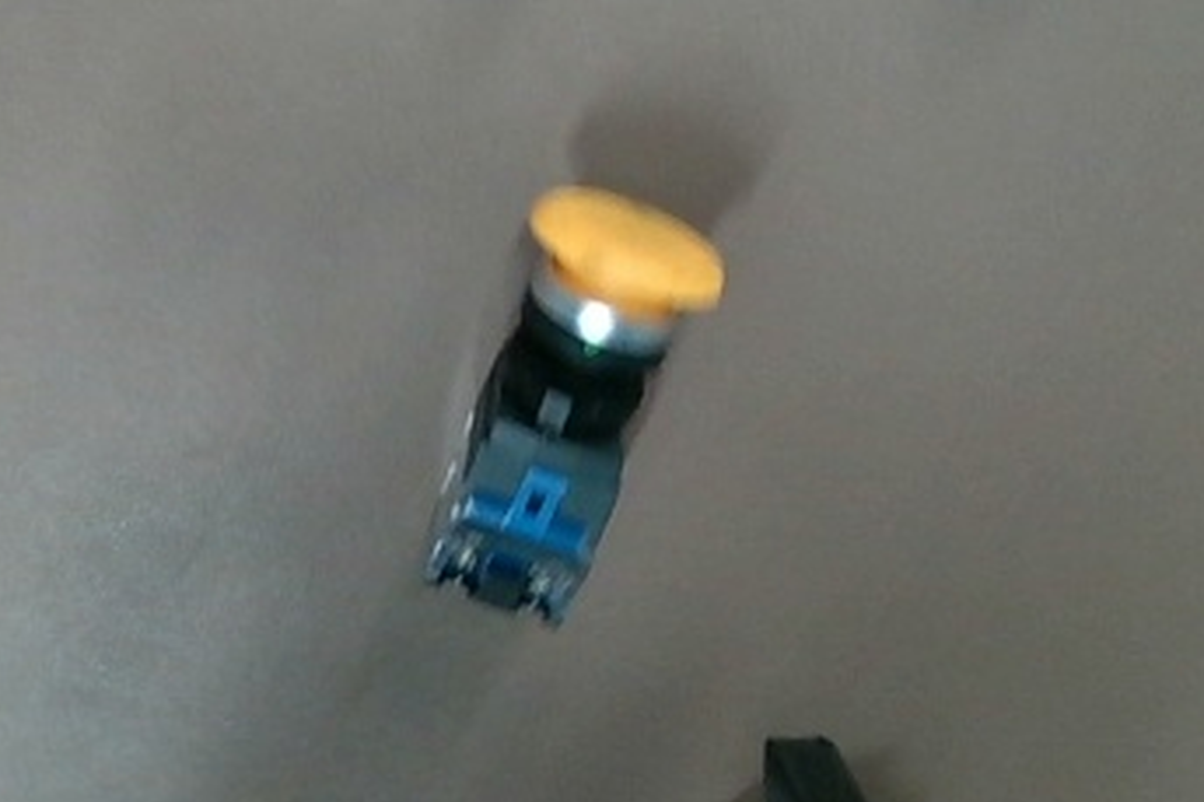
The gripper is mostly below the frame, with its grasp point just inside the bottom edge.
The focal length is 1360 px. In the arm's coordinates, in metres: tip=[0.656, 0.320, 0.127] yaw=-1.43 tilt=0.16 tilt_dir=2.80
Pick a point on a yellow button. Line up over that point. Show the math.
Yellow button: pixel (572, 411)
Where the gripper would land: (445, 394)
Gap right in the picture ≈ 0.026 m
Gap up in the picture ≈ 0.008 m
Picture right, in the arm's axes = (cos(yaw), sin(yaw)) = (cos(-1.43), sin(-1.43)) = (0.140, -0.990)
Picture up, in the arm's axes = (-sin(yaw), cos(yaw)) = (0.990, 0.140)
Move = gap right × picture right + gap up × picture up = 0.026 × (0.140, -0.990) + 0.008 × (0.990, 0.140) = (0.012, -0.025) m
Goal = tip + move = (0.656, 0.320) + (0.012, -0.025) = (0.668, 0.295) m
Length of the move = √(0.012² + (-0.025)²) = 0.028 m
Lined up already (within 0.02 m)? 0.028 ≥ 0.02, so no
